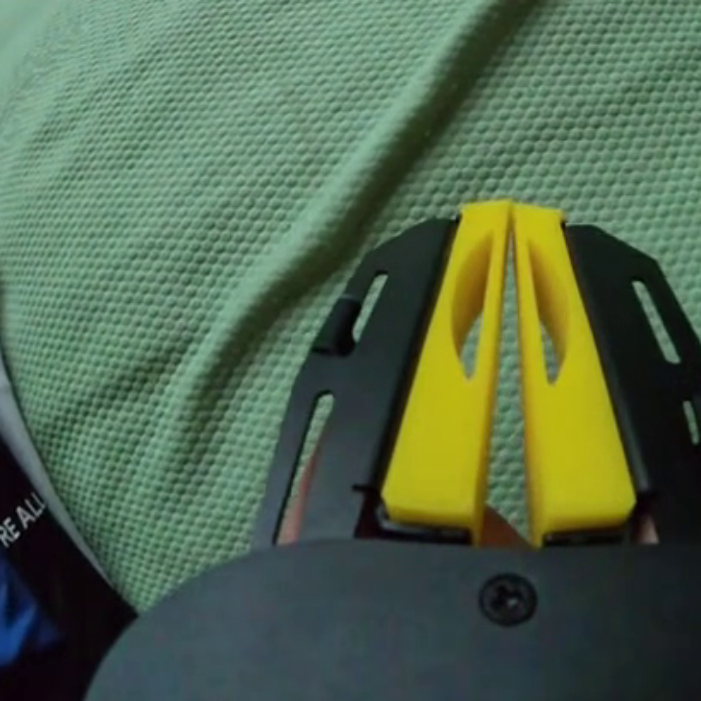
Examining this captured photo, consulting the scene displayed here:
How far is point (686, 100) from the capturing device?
17.5 centimetres

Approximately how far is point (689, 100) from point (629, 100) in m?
0.033

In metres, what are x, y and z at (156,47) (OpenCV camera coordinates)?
(-0.143, -0.185, 0.276)

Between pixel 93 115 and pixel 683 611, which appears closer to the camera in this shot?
pixel 683 611

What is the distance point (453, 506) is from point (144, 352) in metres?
0.241

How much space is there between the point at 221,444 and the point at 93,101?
0.775 ft

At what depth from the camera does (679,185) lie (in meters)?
0.179

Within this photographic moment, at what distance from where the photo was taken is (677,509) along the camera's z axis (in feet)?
0.188

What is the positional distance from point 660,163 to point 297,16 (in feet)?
0.744

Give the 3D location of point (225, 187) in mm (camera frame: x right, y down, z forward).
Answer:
(-71, -83, 255)

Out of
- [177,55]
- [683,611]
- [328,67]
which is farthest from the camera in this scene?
[177,55]

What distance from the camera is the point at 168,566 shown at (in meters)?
0.280

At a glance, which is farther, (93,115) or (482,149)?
(93,115)

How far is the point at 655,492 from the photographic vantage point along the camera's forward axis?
0.060 m

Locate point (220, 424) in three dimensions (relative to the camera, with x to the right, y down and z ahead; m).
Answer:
(-0.070, 0.040, 0.262)

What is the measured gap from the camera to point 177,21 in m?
0.273

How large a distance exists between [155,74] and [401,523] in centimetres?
31.3

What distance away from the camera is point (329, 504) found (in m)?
0.073

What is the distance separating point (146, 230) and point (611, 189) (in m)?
0.252

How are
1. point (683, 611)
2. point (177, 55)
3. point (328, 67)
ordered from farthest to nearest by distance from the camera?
point (177, 55) → point (328, 67) → point (683, 611)

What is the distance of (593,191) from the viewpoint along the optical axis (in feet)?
0.638

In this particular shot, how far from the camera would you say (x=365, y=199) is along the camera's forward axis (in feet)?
0.747

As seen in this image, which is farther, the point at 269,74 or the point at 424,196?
the point at 269,74
